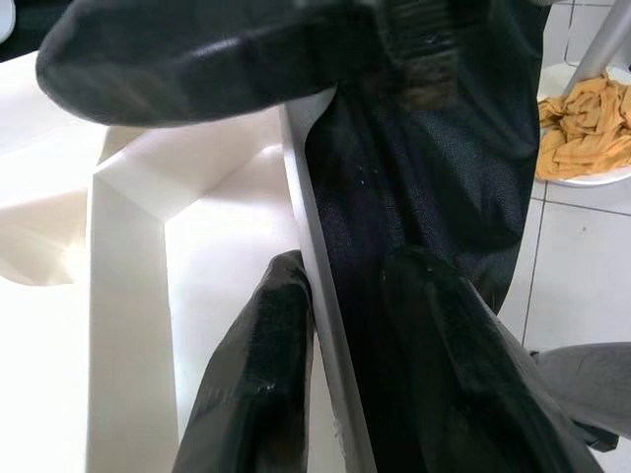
greater camera distance (the point at (x=253, y=151), the point at (x=289, y=303))	the point at (x=253, y=151)
the point at (x=565, y=171) vs the point at (x=496, y=253) closest	the point at (x=496, y=253)
distance the point at (x=496, y=253) to the point at (x=289, y=303)	80 mm
sensor-to-point at (x=21, y=218) distance	153 mm
estimated depth of the point at (x=138, y=245)	144 mm
estimated 3D distance, the point at (x=565, y=171) to the point at (x=138, y=245)	903 mm
